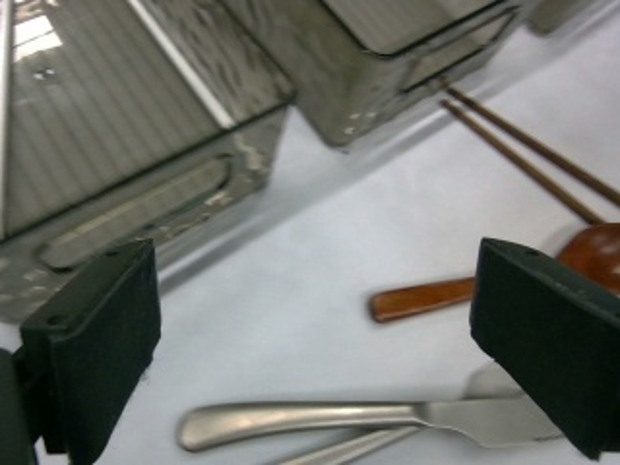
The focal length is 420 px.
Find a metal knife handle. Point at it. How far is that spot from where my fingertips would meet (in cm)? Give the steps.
Where the fingertips would meet: pixel (320, 257), depth ≈ 11.2 cm
Metal knife handle: pixel (217, 425), depth ≈ 18.8 cm
Ahead = object depth − fingertip depth = 18.8 − 11.2 = 7.6 cm
Right of the fingertips ≈ -3.9 cm
Down from the fingertips ≈ 8.0 cm
Distance = √(ahead² + right² + down²) = √(7.6² + (-3.9)² + 8.0²) = 11.7 cm
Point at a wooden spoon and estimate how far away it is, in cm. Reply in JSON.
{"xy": [617, 252], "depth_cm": 23.0}
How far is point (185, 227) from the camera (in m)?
0.211
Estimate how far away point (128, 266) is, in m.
0.085
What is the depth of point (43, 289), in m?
0.174
